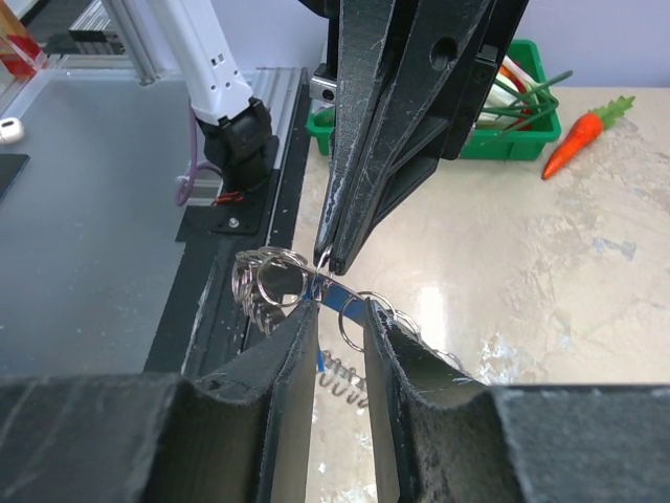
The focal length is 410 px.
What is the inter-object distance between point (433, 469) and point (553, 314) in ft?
1.682

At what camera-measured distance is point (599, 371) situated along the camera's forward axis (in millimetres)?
465

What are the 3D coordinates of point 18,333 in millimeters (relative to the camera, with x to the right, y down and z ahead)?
(-413, 96, 517)

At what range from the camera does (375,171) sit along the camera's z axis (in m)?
0.138

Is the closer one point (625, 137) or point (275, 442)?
point (275, 442)

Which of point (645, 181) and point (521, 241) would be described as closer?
point (521, 241)

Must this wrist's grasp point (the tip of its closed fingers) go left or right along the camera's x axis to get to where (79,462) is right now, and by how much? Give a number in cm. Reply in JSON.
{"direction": "left", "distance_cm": 1.8}

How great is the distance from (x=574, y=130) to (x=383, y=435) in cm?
68.5

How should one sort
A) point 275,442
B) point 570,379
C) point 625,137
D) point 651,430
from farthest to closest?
point 625,137 > point 570,379 > point 275,442 > point 651,430

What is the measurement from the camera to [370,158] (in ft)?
0.453

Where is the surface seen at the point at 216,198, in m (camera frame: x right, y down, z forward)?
(-0.190, -0.089, 0.615)

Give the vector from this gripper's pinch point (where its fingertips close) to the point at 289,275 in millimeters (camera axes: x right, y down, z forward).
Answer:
(-22, -11, 28)

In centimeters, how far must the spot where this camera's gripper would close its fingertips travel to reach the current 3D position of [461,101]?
9.6

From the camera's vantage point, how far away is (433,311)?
51.4cm

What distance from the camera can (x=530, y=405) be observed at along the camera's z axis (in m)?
0.032

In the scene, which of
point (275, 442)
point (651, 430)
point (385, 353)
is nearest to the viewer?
point (651, 430)

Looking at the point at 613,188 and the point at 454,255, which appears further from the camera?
the point at 613,188

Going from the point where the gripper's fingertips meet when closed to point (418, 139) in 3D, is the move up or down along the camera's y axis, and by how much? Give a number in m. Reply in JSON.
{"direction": "up", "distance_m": 0.063}

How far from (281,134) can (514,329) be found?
47.6 cm

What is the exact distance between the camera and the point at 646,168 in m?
0.623

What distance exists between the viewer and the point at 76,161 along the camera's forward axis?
0.681m

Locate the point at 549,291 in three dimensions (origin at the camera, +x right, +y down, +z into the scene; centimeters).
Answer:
(26.2, 4.3, 52.1)

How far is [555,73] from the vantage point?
0.755 meters

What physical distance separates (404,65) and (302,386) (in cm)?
10.3

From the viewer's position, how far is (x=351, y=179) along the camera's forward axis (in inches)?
5.56

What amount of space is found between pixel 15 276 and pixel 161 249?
0.204m
